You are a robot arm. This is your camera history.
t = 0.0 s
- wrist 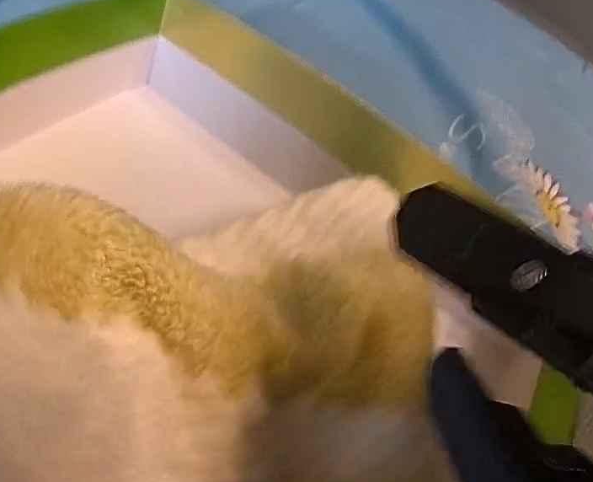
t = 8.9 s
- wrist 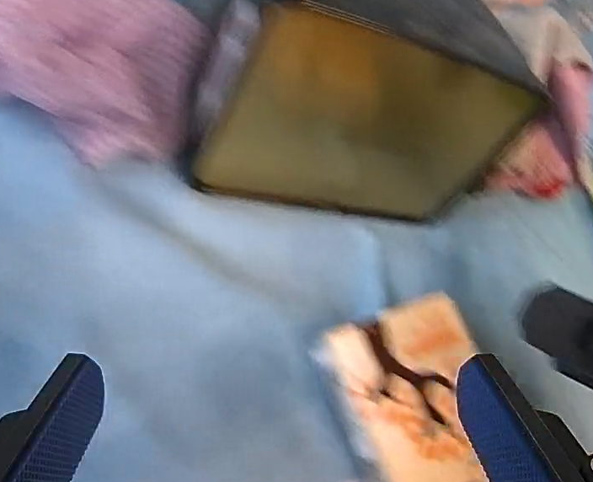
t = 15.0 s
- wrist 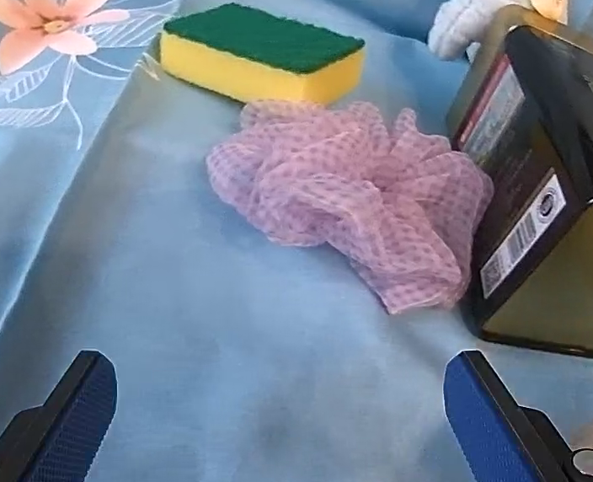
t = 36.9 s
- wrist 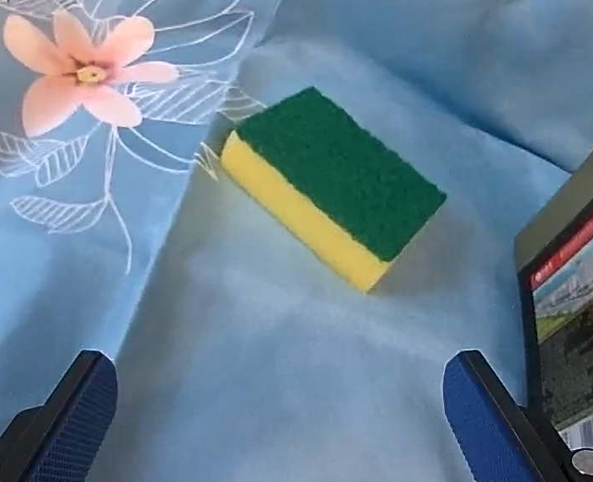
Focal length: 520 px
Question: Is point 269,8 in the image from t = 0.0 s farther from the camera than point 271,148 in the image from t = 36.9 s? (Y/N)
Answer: Y

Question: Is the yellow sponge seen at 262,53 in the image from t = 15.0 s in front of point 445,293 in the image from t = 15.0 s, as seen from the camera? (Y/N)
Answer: N

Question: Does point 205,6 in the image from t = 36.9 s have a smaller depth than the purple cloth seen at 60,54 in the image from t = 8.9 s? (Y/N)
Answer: N

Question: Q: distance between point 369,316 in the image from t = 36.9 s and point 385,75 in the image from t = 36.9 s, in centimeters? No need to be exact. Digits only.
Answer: 17

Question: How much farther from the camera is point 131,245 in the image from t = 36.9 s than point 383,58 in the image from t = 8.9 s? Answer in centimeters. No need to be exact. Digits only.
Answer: 4

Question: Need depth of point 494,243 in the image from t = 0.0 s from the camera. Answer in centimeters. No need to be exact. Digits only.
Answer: 10

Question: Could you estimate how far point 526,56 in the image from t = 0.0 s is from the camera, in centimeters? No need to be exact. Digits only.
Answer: 49

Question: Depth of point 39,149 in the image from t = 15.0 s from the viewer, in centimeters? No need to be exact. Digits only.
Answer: 21

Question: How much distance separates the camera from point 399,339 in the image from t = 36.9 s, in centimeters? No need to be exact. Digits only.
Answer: 21

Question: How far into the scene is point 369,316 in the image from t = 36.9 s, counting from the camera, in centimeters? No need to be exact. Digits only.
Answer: 22

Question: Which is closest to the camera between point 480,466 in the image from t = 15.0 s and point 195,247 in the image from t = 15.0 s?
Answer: point 480,466 in the image from t = 15.0 s

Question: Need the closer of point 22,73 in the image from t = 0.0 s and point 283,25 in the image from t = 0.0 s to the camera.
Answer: point 22,73 in the image from t = 0.0 s

